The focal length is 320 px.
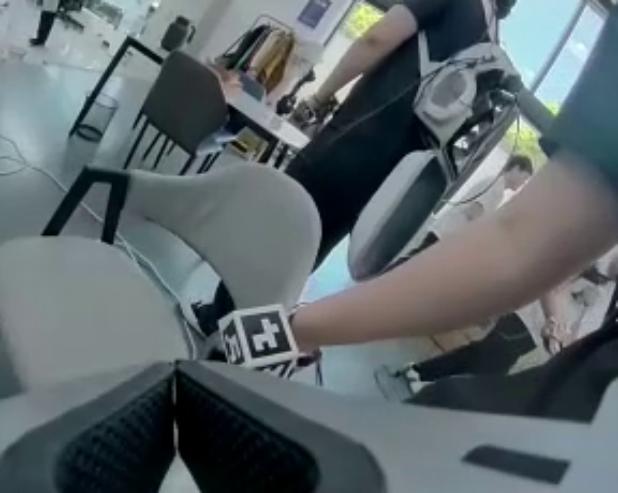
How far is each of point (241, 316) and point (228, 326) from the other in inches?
0.96

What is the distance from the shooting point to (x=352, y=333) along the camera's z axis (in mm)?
394

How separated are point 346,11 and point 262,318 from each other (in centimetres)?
414.4

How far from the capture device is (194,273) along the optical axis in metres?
1.485

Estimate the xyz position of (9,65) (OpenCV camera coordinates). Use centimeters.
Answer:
(-204.6, -132.5, 140.4)

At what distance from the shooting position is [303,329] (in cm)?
40.6

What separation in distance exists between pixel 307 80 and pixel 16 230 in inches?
137.13

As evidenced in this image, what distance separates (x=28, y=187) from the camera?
1.008 metres

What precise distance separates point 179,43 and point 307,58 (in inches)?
90.89

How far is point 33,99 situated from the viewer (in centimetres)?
138.8

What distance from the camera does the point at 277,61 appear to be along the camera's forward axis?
10.775 ft

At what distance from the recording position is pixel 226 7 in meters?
3.355

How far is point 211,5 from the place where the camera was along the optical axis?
3206 millimetres

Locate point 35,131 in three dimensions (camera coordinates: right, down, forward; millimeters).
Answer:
(-1427, -614, 1236)

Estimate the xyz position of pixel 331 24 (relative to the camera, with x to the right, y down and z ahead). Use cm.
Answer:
(44.2, -250.6, 342.1)

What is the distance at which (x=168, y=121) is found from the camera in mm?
1304
